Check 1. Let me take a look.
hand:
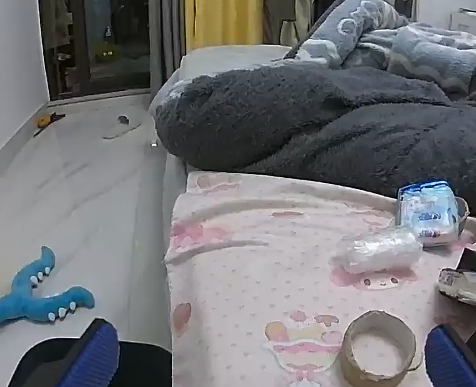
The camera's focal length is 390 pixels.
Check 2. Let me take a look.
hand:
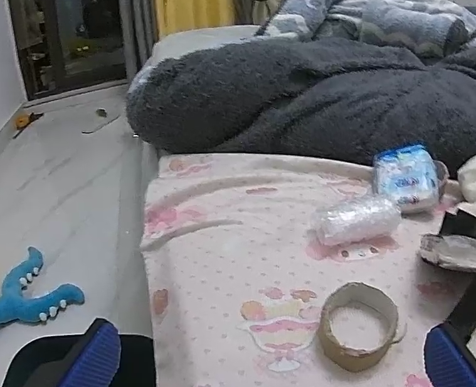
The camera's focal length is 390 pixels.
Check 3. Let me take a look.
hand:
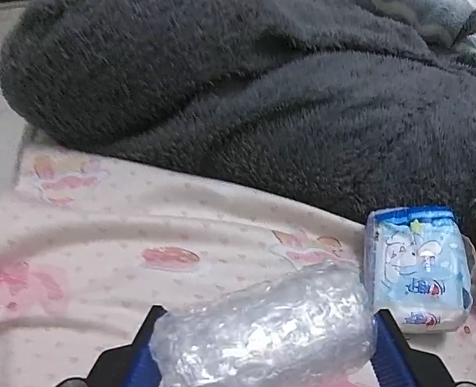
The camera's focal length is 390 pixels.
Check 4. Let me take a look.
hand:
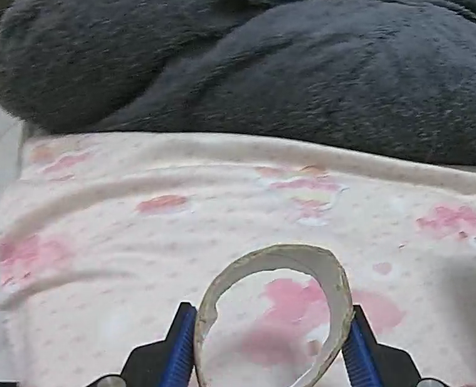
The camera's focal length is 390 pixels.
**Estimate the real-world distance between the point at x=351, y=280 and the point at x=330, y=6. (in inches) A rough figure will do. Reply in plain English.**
Taking depth into account, the point at x=351, y=280 and the point at x=330, y=6 are 9 inches apart.

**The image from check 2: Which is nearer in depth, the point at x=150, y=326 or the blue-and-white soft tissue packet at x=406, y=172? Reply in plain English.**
Comparing the point at x=150, y=326 with the blue-and-white soft tissue packet at x=406, y=172, the nearer to the camera is the blue-and-white soft tissue packet at x=406, y=172.

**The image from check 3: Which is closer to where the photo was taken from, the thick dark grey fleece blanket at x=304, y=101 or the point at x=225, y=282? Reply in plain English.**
Measured from the camera, the closer of the thick dark grey fleece blanket at x=304, y=101 and the point at x=225, y=282 is the point at x=225, y=282.

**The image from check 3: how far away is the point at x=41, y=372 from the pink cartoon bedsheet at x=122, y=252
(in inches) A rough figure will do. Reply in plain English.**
The direct distance between the pink cartoon bedsheet at x=122, y=252 and the point at x=41, y=372 works out to 3 inches.

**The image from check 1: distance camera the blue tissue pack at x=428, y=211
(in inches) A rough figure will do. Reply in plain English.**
From the lens, the blue tissue pack at x=428, y=211 is about 13 inches away.

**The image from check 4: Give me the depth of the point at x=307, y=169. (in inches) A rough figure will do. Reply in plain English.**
The point at x=307, y=169 appears at a camera distance of 10 inches.

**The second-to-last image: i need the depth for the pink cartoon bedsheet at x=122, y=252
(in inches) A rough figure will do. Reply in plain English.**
The range from the camera to the pink cartoon bedsheet at x=122, y=252 is 8 inches.

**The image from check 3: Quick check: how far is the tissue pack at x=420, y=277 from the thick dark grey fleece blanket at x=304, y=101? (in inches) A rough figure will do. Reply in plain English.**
Going straight from the tissue pack at x=420, y=277 to the thick dark grey fleece blanket at x=304, y=101 covers 5 inches.

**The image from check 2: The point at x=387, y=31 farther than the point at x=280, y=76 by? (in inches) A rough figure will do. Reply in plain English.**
Along the optical axis, the point at x=387, y=31 lies beyond the point at x=280, y=76 by 9 inches.

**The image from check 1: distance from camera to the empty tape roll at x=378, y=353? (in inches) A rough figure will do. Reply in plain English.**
The camera sees the empty tape roll at x=378, y=353 at a depth of 9 inches.

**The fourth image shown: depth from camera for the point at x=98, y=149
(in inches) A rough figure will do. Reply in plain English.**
The point at x=98, y=149 sits 10 inches from the camera.

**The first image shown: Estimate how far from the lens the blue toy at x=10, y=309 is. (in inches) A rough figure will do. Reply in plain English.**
The camera is separated from the blue toy at x=10, y=309 by 31 inches.

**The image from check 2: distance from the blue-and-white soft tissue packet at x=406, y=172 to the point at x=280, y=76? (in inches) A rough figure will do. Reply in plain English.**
The real-world distance between the blue-and-white soft tissue packet at x=406, y=172 and the point at x=280, y=76 is approximately 7 inches.

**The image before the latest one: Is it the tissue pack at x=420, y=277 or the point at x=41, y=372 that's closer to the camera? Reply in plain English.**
Comparing the tissue pack at x=420, y=277 with the point at x=41, y=372, the nearer to the camera is the point at x=41, y=372.

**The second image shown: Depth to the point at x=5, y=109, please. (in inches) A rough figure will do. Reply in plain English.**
The point at x=5, y=109 is at a depth of 72 inches.

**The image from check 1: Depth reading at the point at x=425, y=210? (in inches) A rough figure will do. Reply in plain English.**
The z-distance from the camera to the point at x=425, y=210 is 13 inches.

